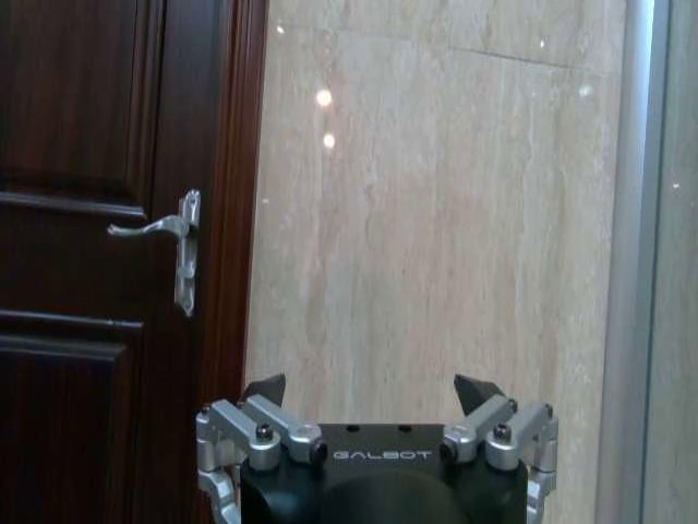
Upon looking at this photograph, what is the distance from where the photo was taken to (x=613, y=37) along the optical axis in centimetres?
49.6

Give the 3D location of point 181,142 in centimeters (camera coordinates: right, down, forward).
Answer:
(-27.5, -15.1, 56.8)

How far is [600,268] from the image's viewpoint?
19.49 inches

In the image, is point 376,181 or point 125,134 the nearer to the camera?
point 376,181

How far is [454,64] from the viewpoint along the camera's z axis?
487 millimetres

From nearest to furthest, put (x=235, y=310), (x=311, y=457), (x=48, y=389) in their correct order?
1. (x=311, y=457)
2. (x=235, y=310)
3. (x=48, y=389)

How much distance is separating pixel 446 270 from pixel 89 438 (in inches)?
23.26

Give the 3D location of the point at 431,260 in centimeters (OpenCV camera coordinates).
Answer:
(10.9, -0.8, 48.5)

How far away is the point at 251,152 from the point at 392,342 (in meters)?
0.26

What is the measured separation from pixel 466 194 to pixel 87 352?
611 mm

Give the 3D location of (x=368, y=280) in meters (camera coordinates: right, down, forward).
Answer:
(0.022, 0.013, 0.482)

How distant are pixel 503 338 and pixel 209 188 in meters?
0.43

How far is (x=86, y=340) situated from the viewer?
56.2 centimetres

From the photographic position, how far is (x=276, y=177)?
1.567 feet

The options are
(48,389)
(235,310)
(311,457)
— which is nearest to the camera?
(311,457)

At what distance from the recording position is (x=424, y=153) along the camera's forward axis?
48.5 centimetres

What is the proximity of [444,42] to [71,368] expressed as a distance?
0.68 metres

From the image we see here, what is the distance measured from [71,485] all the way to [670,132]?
0.95 meters

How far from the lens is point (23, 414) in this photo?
0.56 meters

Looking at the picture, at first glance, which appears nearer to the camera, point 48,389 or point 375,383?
point 375,383

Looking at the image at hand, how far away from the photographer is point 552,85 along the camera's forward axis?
49.3 cm

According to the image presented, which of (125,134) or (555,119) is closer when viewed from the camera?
(555,119)

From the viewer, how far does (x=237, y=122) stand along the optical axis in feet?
1.50
